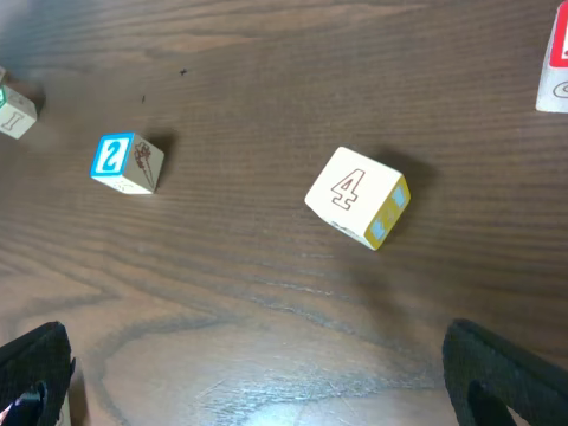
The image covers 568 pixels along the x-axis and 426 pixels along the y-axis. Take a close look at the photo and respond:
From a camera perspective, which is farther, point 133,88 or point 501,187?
point 133,88

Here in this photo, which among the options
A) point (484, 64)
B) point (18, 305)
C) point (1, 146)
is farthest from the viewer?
point (1, 146)

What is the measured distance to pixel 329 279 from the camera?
0.184 metres

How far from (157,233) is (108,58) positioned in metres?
0.186

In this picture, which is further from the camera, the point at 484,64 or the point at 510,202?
the point at 484,64

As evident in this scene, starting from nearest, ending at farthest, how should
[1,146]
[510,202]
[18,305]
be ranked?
[510,202]
[18,305]
[1,146]

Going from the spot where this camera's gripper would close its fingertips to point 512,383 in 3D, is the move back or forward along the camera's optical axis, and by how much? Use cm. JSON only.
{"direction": "back", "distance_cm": 2.2}

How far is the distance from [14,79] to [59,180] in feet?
0.590

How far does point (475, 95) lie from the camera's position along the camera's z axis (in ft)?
0.608

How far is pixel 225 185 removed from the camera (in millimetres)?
226

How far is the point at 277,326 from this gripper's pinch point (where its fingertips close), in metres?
0.094

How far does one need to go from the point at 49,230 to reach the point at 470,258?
0.281 m

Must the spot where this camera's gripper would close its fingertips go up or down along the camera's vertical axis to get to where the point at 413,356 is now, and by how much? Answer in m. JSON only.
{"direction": "down", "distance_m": 0.024}

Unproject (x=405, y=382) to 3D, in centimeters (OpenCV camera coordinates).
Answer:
(4.8, 6.8, 15.9)

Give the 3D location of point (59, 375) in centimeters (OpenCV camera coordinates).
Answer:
(-5.4, 3.9, 8.7)

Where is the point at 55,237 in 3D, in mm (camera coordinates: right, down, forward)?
(-172, 18, 274)

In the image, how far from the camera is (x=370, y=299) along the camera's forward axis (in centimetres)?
17.4

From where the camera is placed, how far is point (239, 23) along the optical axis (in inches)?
10.47

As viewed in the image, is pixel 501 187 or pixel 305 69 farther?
pixel 305 69

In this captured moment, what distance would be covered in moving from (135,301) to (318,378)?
119mm

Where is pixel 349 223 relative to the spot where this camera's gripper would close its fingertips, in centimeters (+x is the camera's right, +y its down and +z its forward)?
(3.5, -3.0, 6.4)

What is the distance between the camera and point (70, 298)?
247mm

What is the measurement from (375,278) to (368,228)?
30 mm

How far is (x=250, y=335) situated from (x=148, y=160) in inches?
5.02

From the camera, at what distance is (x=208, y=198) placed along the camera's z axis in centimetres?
22.8

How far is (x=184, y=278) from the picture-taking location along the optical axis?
0.216 m

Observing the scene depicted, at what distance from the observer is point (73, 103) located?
320 millimetres
